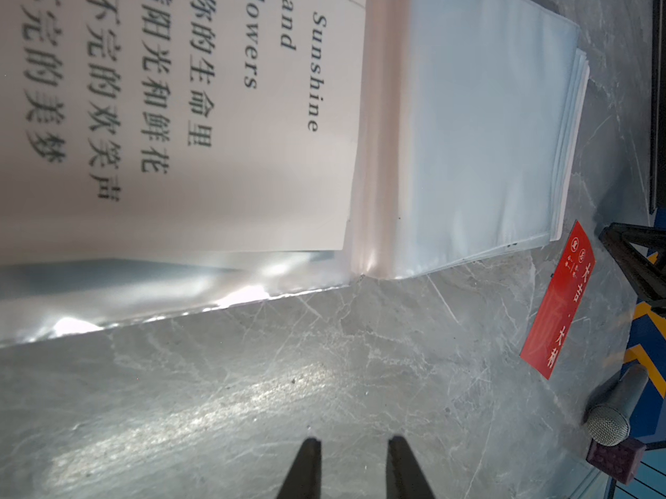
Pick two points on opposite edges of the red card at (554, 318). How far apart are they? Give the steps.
Actual size ~ 14.6 cm
Edge pixels: (534, 368), (587, 236)
Size in pixels = sqrt((587 - 534)**2 + (368 - 236)**2) = 142 px
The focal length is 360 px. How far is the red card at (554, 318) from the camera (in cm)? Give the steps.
Depth = focal length * actual size / size in pixels = 360 * 14.6 / 142 = 37.0 cm
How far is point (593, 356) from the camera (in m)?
0.49
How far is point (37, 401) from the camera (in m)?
0.12
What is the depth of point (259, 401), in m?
0.17
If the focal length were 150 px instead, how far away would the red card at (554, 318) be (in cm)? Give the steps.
Depth = focal length * actual size / size in pixels = 150 * 14.6 / 142 = 15.4 cm
